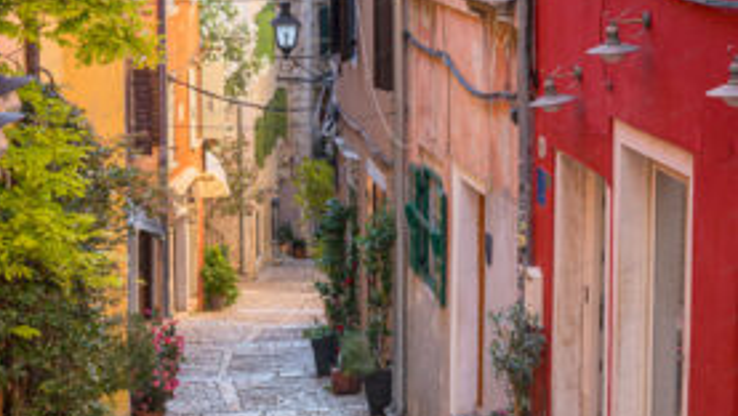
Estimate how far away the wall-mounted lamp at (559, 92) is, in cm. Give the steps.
Edges: (529, 103), (581, 82)
Actual size ≈ 34.8 cm
Size in pixels = √((581 - 529)² + (103 - 82)²) = 56 px
Focal length ≈ 1670 px
Distance from the camera = focal length × actual size / size in pixels = 1670 × 34.8 / 56 = 1037.8 cm
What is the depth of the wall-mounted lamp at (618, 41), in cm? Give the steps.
Edges: (644, 11), (607, 63)
Actual size ≈ 34.8 cm
Size in pixels = √((644 - 607)² + (63 - 11)²) = 64 px
Distance from the camera = focal length × actual size / size in pixels = 1670 × 34.8 / 64 = 908.1 cm
